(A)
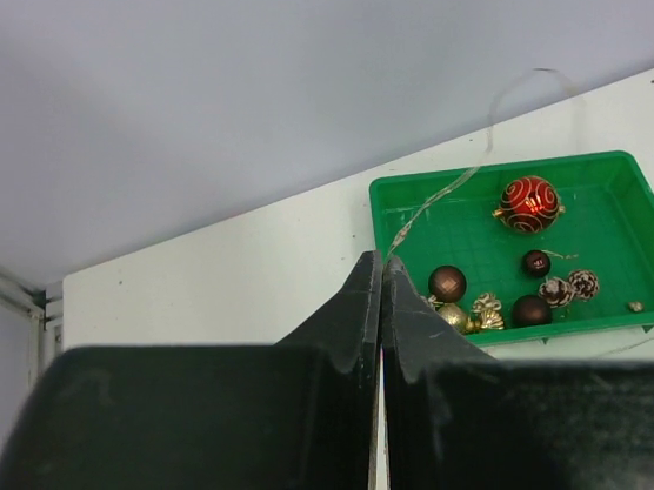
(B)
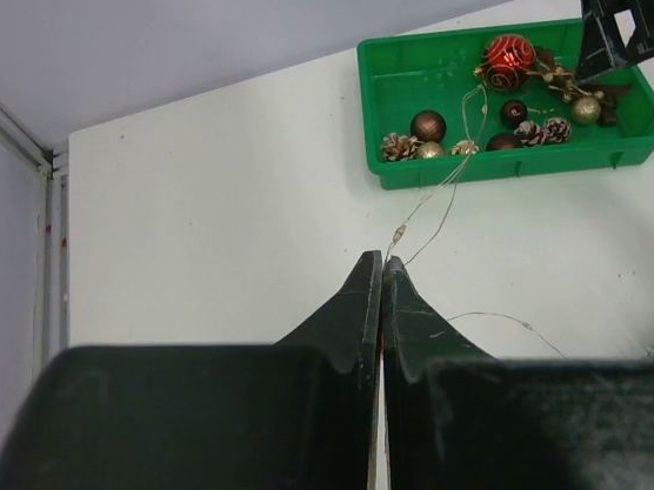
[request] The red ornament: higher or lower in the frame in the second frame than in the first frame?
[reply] higher
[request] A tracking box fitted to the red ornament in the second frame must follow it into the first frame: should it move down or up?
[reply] down
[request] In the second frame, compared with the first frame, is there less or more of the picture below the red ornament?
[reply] more
